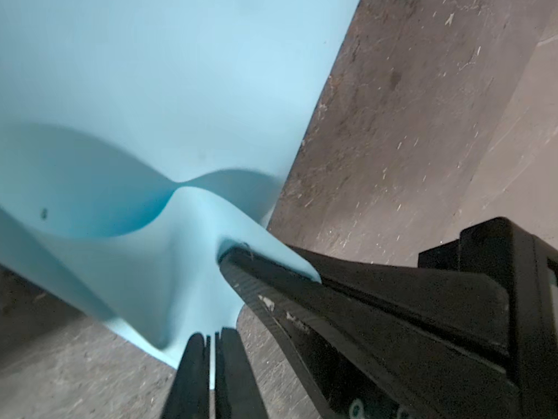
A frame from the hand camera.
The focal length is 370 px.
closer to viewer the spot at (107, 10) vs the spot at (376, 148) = spot at (107, 10)
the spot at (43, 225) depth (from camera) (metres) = 0.067
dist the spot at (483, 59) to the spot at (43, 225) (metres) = 0.375
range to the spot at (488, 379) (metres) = 0.109
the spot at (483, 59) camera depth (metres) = 0.342
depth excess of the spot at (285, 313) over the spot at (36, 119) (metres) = 0.073
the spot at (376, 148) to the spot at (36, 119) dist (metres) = 0.182
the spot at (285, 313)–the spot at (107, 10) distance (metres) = 0.101
